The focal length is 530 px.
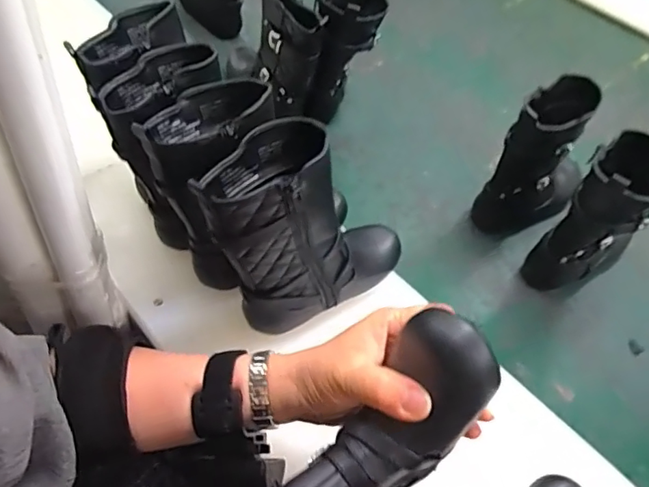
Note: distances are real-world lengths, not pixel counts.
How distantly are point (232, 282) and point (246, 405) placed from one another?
173 millimetres

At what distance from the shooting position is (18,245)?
1.330 ft

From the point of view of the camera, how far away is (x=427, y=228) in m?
0.69

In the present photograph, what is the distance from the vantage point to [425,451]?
30.3cm

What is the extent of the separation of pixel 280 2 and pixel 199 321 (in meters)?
0.39

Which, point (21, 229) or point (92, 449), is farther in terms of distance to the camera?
point (21, 229)

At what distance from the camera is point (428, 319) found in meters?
0.29

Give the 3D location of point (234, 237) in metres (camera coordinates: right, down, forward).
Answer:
(-0.065, -0.004, 0.377)

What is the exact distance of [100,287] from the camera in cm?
47.7

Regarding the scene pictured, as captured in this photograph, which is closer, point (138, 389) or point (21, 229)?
point (138, 389)

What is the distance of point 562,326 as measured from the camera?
2.011 feet

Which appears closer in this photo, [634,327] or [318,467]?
[318,467]

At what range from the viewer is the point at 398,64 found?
3.019 ft

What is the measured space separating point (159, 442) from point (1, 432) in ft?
0.35

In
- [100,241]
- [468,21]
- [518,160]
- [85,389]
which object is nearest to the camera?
[85,389]

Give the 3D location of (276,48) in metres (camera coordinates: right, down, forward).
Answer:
(-0.059, -0.240, 0.652)

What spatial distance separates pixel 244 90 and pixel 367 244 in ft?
0.66

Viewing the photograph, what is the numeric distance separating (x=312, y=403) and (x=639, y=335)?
1.513 feet

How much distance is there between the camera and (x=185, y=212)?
43.9 cm

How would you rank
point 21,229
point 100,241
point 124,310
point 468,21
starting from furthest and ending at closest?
point 468,21, point 124,310, point 100,241, point 21,229

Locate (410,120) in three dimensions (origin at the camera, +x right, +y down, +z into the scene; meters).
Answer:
(0.134, -0.192, 0.833)

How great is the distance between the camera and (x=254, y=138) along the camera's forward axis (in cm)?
40.0

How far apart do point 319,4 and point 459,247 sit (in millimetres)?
350
